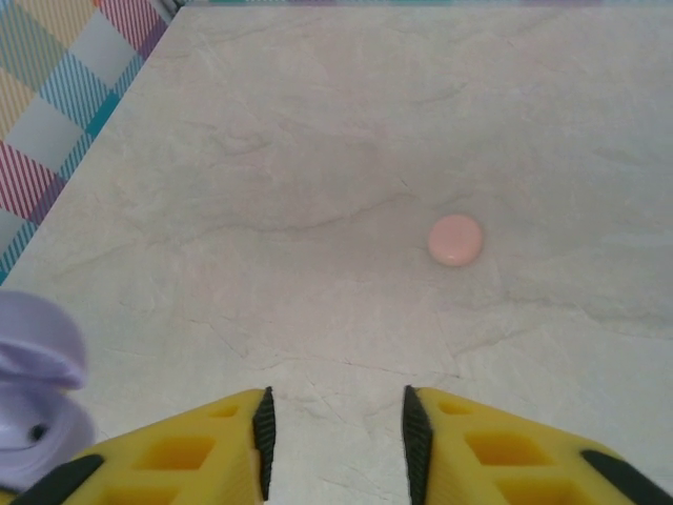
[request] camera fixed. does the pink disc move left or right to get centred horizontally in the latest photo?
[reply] Left.
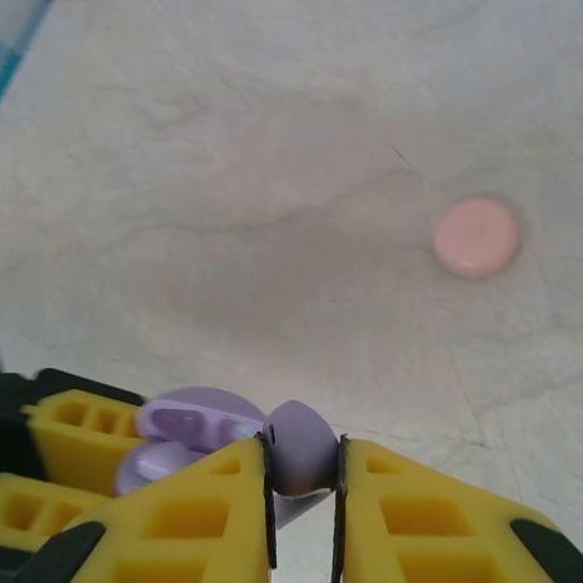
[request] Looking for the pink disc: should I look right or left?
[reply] Right.
